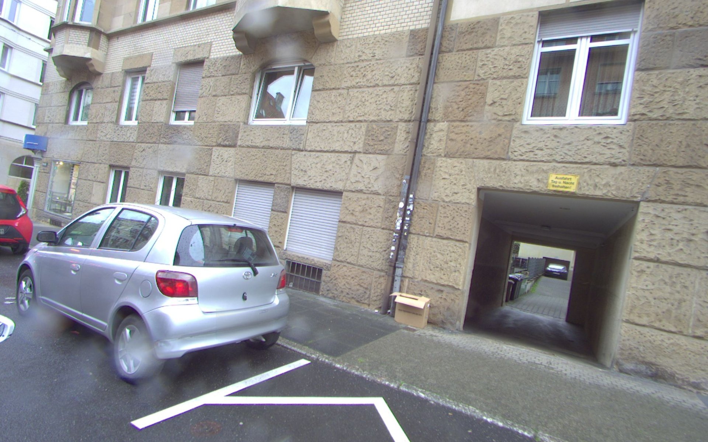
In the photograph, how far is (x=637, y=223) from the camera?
17.1 ft

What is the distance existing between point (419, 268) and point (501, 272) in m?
7.80

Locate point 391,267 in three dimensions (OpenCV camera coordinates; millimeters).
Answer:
(652, 643, 6604)

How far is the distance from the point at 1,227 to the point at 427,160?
8.79 metres

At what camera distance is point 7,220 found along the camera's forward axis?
7617mm

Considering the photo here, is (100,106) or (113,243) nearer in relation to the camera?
(113,243)

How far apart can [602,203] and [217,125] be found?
8.80 metres

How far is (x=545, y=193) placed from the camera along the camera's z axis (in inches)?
222

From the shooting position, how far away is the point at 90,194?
12862mm

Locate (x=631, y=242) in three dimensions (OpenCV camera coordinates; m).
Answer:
(4.06, 0.17, 5.34)

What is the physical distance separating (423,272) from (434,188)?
1457 mm

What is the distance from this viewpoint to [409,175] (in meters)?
6.59

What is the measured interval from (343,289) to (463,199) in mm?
2864

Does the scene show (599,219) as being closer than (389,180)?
No

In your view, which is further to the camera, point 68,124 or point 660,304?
point 68,124

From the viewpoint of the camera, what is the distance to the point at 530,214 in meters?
8.41

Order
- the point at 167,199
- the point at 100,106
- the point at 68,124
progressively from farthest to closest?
the point at 68,124 → the point at 100,106 → the point at 167,199

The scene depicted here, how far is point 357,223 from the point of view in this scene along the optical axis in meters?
7.21

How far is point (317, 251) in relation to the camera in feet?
25.7

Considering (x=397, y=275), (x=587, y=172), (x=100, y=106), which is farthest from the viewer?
(x=100, y=106)

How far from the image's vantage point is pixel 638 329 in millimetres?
4882

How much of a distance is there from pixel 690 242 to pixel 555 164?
190 cm

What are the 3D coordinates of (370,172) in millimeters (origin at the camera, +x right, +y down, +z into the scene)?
(296, -1098, 7125)
